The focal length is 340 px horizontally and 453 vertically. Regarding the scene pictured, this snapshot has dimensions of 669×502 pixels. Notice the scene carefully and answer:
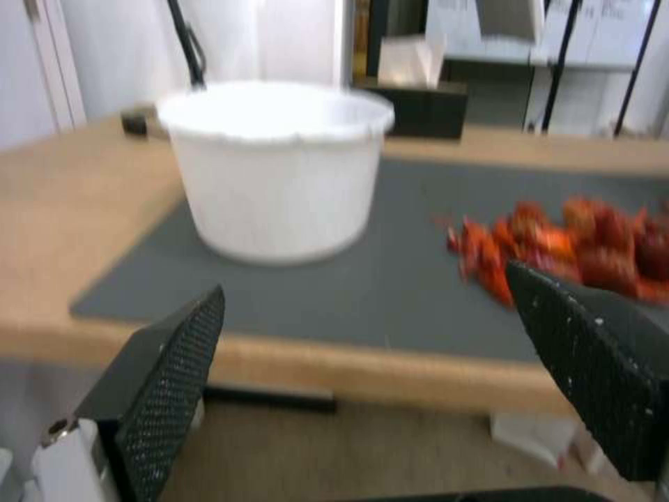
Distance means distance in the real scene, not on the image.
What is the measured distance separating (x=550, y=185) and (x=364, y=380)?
0.438 m

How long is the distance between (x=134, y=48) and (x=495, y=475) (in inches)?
52.02

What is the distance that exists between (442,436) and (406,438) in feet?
0.390

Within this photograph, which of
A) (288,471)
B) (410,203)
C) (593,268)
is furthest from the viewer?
(288,471)

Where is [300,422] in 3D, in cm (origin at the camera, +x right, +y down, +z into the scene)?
(-11.1, 41.0, 108.7)

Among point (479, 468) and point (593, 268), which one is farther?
point (479, 468)

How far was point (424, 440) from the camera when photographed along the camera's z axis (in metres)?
1.080

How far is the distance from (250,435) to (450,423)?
25.64 inches

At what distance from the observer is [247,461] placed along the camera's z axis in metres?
0.990

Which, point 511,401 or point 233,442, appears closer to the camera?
point 511,401

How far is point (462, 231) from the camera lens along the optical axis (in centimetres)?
34.6

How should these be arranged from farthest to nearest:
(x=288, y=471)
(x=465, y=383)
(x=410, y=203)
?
1. (x=288, y=471)
2. (x=410, y=203)
3. (x=465, y=383)

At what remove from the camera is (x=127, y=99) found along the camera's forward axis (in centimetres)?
84.0

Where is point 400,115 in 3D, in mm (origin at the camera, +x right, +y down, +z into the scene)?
(131, -204, 683)

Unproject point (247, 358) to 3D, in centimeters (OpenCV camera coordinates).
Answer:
(-6.2, 5.6, 23.7)

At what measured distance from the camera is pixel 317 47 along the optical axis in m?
0.776

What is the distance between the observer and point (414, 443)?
3.524 feet

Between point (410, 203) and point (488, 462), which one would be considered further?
point (488, 462)

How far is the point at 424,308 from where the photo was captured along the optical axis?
0.267 meters

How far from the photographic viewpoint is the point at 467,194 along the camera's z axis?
0.437m

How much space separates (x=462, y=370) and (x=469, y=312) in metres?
0.043

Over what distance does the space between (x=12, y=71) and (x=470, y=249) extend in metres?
0.803

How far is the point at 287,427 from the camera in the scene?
1073 millimetres
